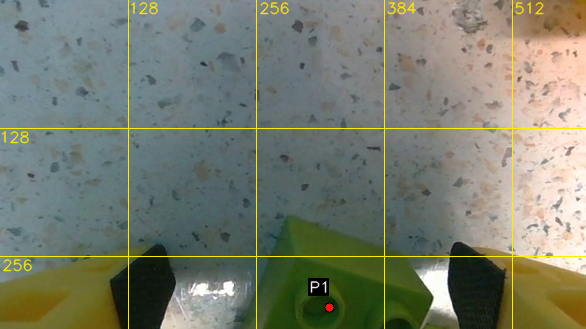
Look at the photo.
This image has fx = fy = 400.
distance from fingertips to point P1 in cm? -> 1.5 cm
